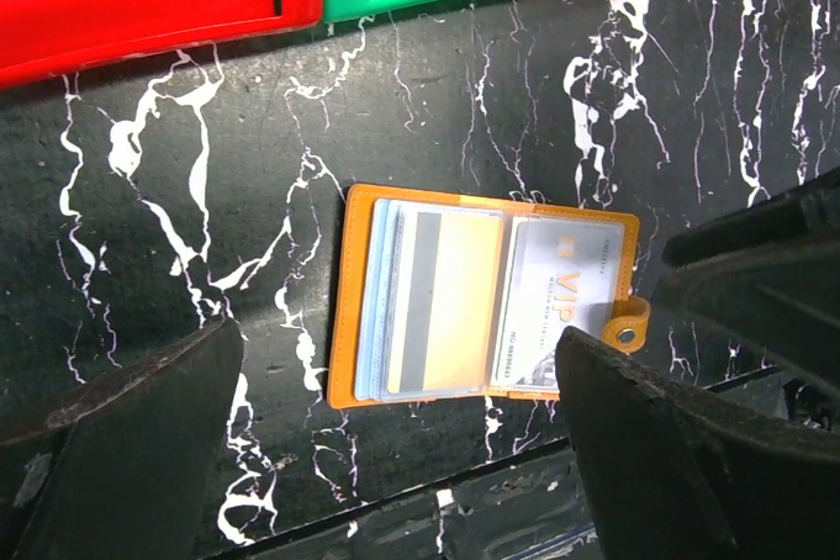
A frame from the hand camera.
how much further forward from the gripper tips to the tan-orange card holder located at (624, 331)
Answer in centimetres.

approximately 7.0 cm

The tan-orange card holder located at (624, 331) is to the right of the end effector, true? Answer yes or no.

yes

